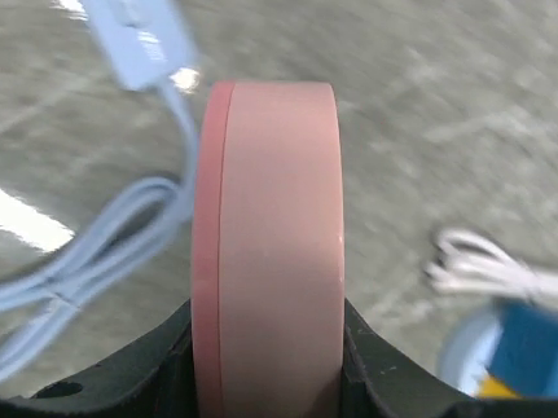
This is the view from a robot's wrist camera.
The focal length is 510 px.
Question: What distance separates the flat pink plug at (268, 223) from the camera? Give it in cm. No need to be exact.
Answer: 10cm

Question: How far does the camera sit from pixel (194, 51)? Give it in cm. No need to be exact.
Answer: 31cm

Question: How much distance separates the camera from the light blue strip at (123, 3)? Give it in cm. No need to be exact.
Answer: 27cm

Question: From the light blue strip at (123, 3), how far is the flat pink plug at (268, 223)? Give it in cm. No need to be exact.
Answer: 22cm

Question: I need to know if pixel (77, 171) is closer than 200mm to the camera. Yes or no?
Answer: no

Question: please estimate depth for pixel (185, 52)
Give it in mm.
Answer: 280mm

